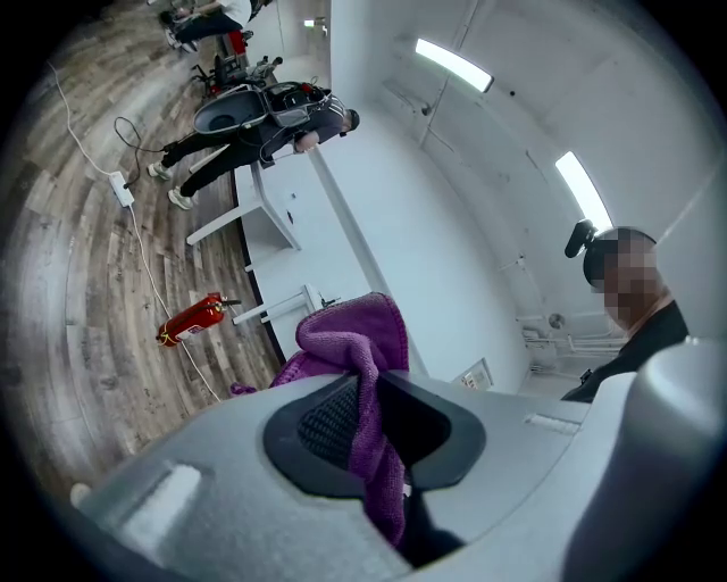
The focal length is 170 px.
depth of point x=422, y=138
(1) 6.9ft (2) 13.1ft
1
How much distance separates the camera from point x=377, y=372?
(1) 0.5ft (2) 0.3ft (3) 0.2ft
2
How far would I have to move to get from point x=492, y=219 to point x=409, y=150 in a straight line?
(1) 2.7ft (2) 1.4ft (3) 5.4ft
3
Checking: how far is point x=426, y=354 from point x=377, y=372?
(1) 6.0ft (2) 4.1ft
1
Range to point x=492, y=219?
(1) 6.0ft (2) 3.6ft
1
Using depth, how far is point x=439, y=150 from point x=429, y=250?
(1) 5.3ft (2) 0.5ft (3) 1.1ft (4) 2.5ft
1
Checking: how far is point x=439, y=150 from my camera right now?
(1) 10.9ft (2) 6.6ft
2
